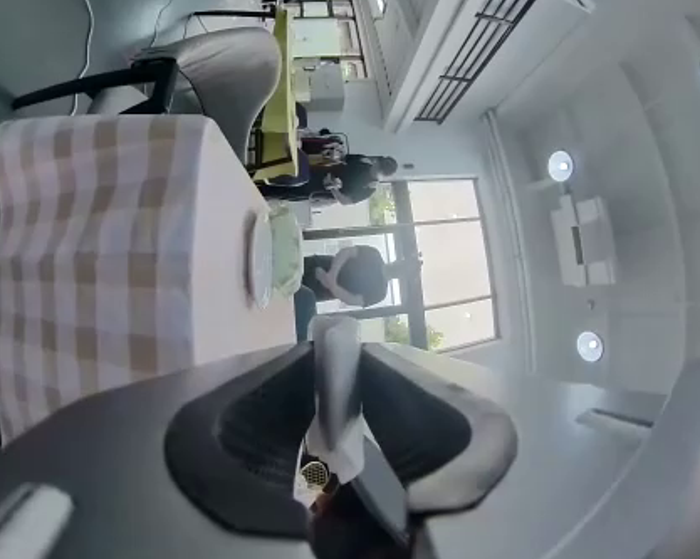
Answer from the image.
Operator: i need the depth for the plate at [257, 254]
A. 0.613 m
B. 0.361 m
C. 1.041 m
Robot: B
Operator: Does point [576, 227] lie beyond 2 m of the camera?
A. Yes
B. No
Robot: A
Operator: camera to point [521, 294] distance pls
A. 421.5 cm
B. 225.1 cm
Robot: A
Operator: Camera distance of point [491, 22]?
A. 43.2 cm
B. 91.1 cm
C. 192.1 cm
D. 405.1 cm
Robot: C
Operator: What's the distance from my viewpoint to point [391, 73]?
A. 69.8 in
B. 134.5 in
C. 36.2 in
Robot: B
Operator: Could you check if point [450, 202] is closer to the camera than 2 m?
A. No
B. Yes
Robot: A
